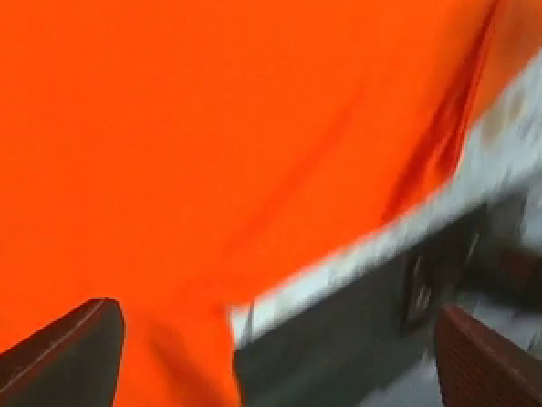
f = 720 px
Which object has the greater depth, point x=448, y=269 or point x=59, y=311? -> point x=448, y=269
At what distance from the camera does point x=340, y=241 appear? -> 0.425 meters
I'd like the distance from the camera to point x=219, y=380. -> 0.350 meters
